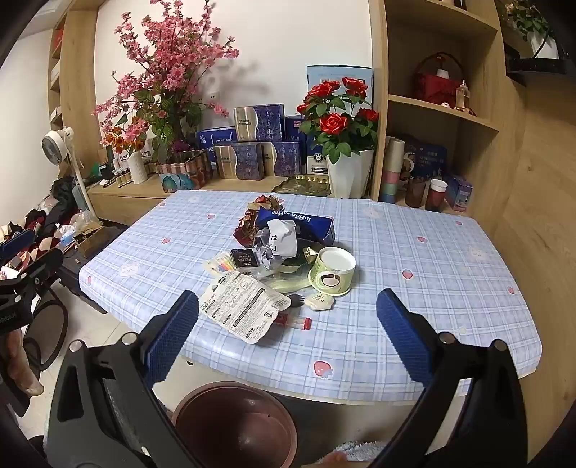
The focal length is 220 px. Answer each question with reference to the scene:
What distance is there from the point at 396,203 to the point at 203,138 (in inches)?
38.00

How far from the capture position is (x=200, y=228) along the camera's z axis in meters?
0.595

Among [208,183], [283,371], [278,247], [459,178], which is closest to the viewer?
[283,371]

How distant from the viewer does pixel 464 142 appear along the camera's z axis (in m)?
0.646

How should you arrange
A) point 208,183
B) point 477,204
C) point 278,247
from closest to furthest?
point 278,247 < point 477,204 < point 208,183

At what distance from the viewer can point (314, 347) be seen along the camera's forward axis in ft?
1.002

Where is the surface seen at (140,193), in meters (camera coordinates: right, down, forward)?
(-0.798, -0.203, 0.992)

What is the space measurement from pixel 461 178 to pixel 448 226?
30.1cm

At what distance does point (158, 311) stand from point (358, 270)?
0.412 metres

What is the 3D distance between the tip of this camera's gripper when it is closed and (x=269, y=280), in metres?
0.288

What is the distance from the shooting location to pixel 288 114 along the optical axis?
3.100 feet

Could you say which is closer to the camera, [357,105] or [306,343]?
[306,343]

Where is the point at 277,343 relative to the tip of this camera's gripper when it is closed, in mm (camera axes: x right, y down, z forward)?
(-19, 140, 184)

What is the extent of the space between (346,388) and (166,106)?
4.004 ft

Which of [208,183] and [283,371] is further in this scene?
[208,183]

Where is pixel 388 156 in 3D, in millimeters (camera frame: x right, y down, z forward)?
(321, -238, 631)

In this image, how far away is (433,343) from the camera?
6.1 centimetres

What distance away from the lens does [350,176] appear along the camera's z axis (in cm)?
68.9

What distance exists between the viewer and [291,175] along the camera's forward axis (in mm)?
959

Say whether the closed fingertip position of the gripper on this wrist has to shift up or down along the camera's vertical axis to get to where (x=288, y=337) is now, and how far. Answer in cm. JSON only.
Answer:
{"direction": "down", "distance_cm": 13.2}

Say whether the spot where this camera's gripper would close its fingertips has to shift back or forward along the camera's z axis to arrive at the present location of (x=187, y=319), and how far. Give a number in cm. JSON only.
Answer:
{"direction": "back", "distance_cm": 3.5}

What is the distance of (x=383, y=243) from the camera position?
51.3 cm

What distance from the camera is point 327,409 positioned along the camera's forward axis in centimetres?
53.6

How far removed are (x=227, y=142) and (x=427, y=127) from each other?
2.982 feet

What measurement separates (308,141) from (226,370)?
874 mm

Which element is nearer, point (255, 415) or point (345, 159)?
point (255, 415)

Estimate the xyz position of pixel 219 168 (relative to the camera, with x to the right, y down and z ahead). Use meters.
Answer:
(-0.323, -0.293, 0.979)
